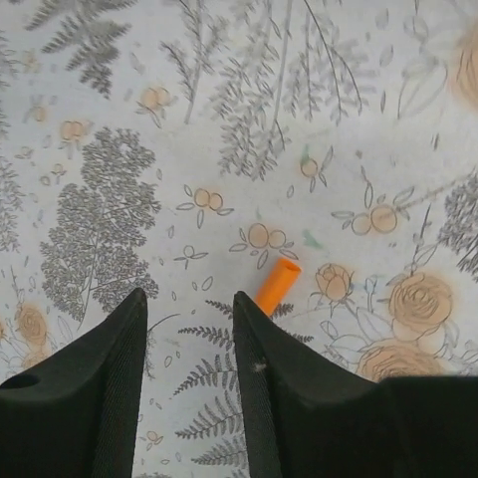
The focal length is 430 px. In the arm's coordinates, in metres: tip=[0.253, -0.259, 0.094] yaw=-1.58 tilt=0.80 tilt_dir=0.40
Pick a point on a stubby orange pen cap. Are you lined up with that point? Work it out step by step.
Stubby orange pen cap: at (285, 271)
Spot straight below the gripper: (254, 255)
Error right in the picture ~ 0.017 m
Error up in the picture ~ -0.006 m
Picture right, in the arm's axes = (cos(yaw), sin(yaw)) = (cos(-1.58), sin(-1.58)) = (-0.009, -1.000)
Picture up, in the arm's axes = (-sin(yaw), cos(yaw)) = (1.000, -0.009)
Move = error right * picture right + error up * picture up = 0.017 * (-0.009, -1.000) + (-0.006) * (1.000, -0.009) = (-0.006, -0.017) m
Goal = tip + move = (0.253, -0.259) + (-0.006, -0.017) = (0.247, -0.276) m
Length of the move = sqrt((-0.006)**2 + (-0.017)**2) = 0.018 m
Lined up (within 0.02 m)? 0.018 < 0.02, so yes
